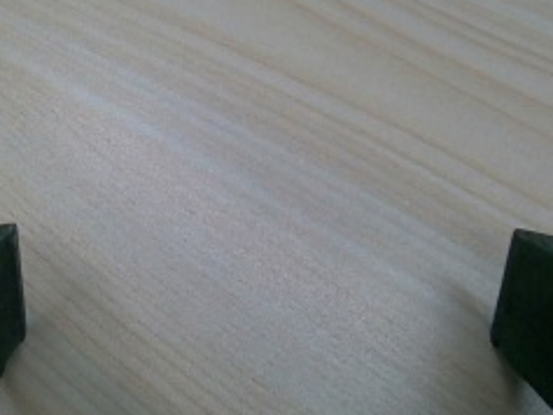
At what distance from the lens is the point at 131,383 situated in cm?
9.2

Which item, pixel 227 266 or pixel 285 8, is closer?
pixel 227 266

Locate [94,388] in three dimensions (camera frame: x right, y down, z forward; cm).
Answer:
(-3.4, 3.4, 9.1)

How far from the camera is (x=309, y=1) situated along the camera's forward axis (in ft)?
0.472

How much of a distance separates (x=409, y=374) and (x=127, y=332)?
0.179 ft

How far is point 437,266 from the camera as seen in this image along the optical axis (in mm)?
111

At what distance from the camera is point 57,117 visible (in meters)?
0.117

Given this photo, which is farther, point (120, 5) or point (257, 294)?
point (120, 5)

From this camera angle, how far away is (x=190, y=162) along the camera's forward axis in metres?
0.116

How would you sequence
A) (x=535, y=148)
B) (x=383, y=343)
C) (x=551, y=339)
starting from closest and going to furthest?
(x=551, y=339), (x=383, y=343), (x=535, y=148)

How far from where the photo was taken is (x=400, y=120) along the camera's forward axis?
0.128m

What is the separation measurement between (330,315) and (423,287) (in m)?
0.021

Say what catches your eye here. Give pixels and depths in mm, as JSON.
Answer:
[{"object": "table", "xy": [239, 138], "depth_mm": 120}]

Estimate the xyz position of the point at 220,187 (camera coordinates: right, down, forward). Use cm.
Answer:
(-1.3, -0.4, 11.3)

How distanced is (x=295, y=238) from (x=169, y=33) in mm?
66

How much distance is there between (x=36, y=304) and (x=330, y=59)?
93 mm

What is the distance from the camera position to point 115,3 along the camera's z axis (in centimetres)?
13.6

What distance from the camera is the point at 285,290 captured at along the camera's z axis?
104 mm
